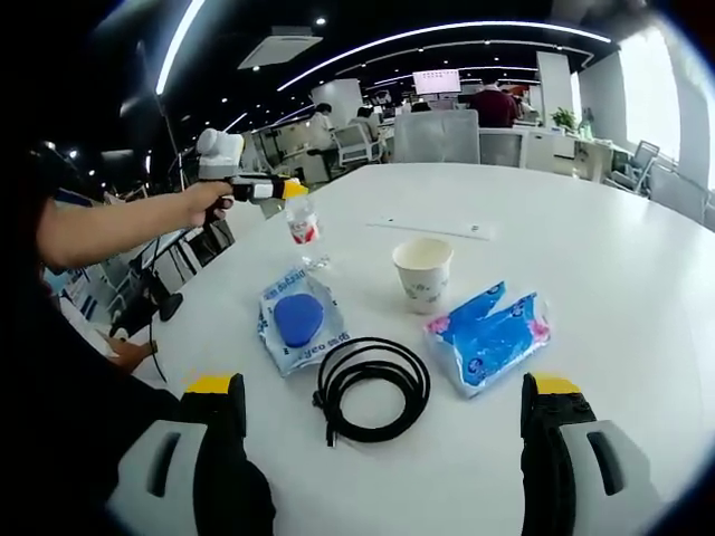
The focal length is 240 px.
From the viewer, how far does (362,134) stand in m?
2.78

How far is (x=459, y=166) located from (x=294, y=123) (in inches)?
232.20

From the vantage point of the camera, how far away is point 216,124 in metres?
4.04

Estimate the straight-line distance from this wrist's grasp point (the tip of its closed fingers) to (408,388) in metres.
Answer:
0.13

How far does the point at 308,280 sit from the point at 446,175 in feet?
2.19

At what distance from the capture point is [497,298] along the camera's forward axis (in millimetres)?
258

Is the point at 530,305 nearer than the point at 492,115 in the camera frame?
Yes

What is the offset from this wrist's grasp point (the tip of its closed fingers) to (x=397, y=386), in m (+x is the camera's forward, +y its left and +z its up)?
(0.116, -0.011, -0.073)

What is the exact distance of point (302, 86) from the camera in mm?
4345

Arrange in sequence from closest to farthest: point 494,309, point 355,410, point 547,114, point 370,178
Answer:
point 355,410 < point 494,309 < point 370,178 < point 547,114

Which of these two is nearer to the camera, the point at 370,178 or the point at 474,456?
the point at 474,456

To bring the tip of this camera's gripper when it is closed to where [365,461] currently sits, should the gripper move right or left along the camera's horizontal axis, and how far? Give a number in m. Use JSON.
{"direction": "left", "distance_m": 0.023}

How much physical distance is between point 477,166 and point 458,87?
241.9 centimetres

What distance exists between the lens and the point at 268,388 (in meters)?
0.27

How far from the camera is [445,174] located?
823 millimetres

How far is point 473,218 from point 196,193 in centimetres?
54.5

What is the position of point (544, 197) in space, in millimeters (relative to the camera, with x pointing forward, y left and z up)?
(550, -497, 224)

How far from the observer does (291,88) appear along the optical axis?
4.22 meters

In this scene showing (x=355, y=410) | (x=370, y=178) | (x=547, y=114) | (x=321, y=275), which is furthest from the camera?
(x=547, y=114)

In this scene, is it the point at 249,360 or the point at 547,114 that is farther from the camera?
the point at 547,114

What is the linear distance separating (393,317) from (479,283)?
0.14 metres

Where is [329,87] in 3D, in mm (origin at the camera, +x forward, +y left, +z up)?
(4589, 1239, 4723)

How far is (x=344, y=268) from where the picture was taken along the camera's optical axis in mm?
446

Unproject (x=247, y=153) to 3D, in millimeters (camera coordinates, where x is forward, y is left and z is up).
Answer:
(5010, 3451, 3159)

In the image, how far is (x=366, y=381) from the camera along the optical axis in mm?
257

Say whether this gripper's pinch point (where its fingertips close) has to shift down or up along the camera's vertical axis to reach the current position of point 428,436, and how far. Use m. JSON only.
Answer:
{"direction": "down", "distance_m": 0.107}

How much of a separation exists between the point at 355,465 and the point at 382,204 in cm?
62.4
